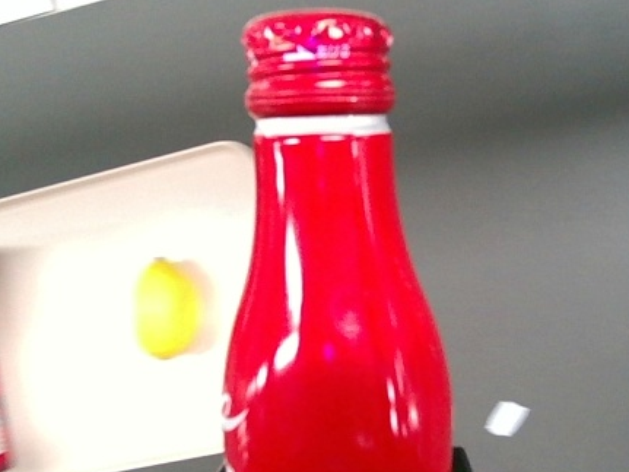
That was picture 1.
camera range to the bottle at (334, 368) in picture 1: 9.7 cm
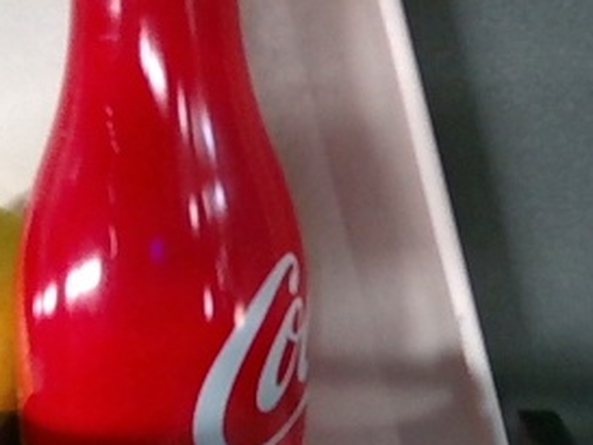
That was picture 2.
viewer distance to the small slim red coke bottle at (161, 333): 13.0 cm
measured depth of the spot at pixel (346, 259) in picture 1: 9.8 cm
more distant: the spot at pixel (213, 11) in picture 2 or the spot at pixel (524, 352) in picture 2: The spot at pixel (524, 352) in picture 2
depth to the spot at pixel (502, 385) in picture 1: 45.3 cm
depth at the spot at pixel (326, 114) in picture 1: 9.8 cm
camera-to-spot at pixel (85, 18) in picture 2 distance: 13.1 cm
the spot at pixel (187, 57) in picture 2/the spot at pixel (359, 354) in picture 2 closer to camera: The spot at pixel (187, 57) in picture 2
